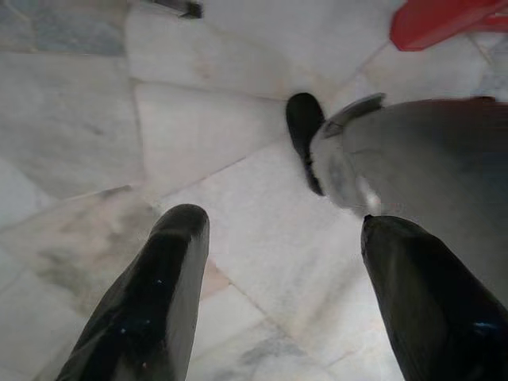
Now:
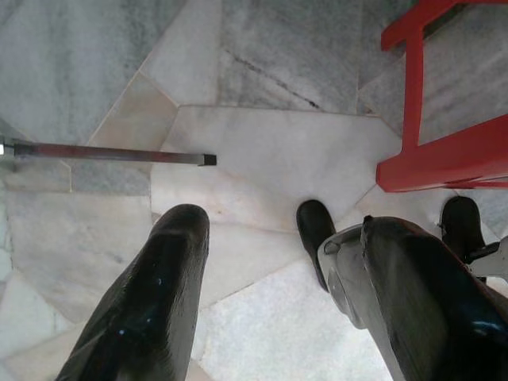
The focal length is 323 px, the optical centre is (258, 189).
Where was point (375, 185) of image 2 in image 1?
[387, 43]
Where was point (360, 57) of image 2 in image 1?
out of view
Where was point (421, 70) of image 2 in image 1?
out of view
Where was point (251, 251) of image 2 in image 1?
[242, 121]
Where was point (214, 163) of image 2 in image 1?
[199, 15]
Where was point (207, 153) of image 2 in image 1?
[189, 2]
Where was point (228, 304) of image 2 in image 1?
[218, 180]
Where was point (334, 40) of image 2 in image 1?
out of view
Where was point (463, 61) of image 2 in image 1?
out of view
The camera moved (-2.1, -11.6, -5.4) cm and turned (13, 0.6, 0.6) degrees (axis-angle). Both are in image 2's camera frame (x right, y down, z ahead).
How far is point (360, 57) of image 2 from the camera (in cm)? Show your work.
In image 1: out of view, so can't triangulate
Estimated depth ≈ 65.2 cm
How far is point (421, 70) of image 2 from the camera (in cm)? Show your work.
In image 1: out of view, so can't triangulate
Estimated depth ≈ 53.1 cm
